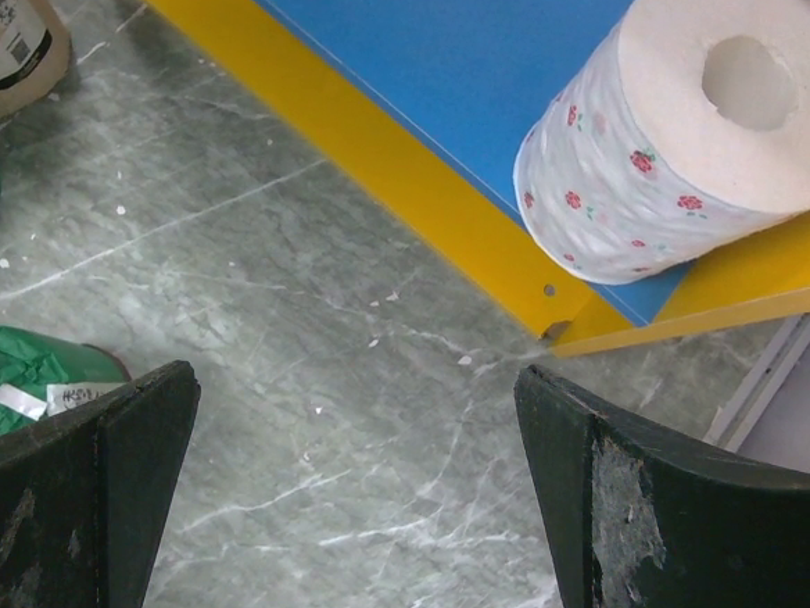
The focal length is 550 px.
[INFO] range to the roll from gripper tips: 14.2 centimetres
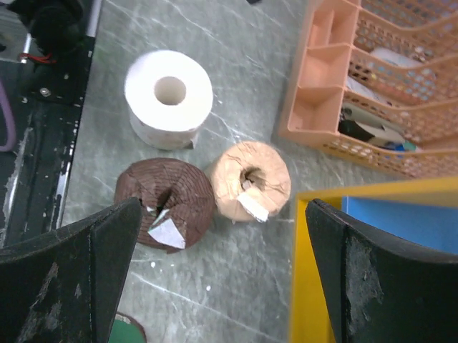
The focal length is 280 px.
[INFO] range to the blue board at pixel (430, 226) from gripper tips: 38.8 centimetres
